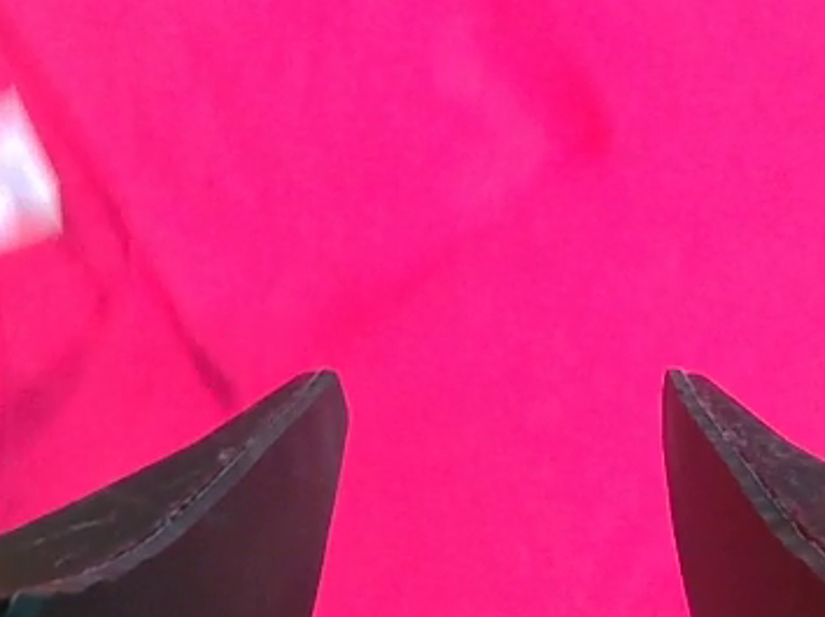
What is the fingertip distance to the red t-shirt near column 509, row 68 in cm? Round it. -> 19 cm.
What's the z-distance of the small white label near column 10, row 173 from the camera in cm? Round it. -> 23 cm.
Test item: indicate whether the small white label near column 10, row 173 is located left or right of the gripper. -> Left.
